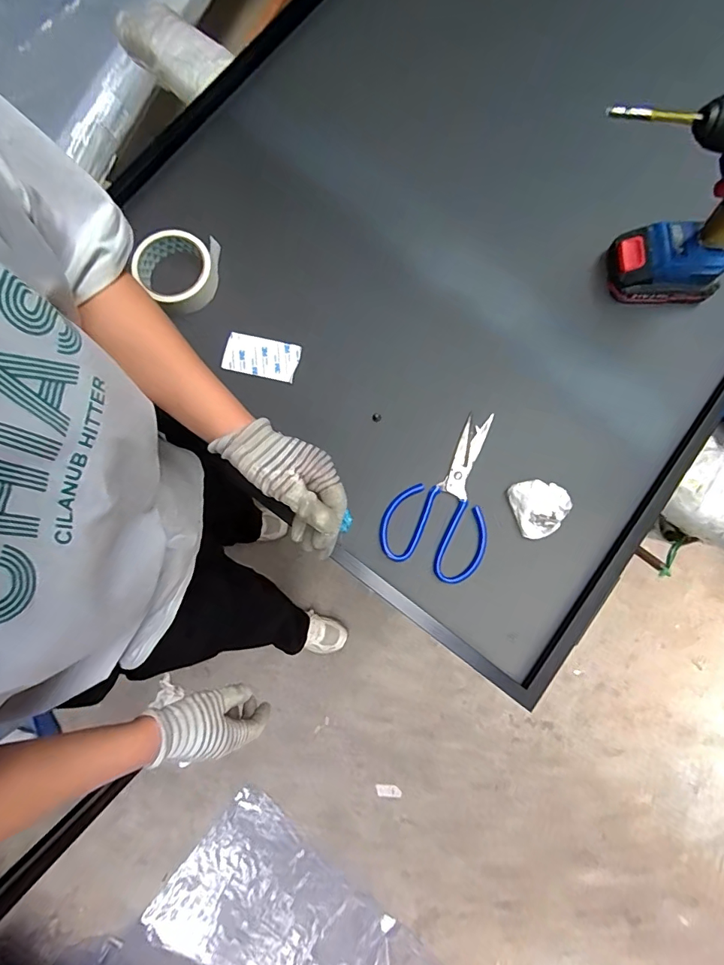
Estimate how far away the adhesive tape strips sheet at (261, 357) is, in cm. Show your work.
Opposite edges: (224, 350), (298, 365)
Real span ~ 9.1 cm
Apparent span = sqrt((298 - 224)**2 + (365 - 350)**2) = 76 px
Focal length ~ 440 px
Depth = focal length * real span / apparent span = 440 * 9.1 / 76 = 52.7 cm
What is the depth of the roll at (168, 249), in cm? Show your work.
Opposite edges: (130, 271), (218, 271)
Real span ~ 10.6 cm
Apparent span = 218 - 130 = 88 px
Depth = focal length * real span / apparent span = 440 * 10.6 / 88 = 53.0 cm
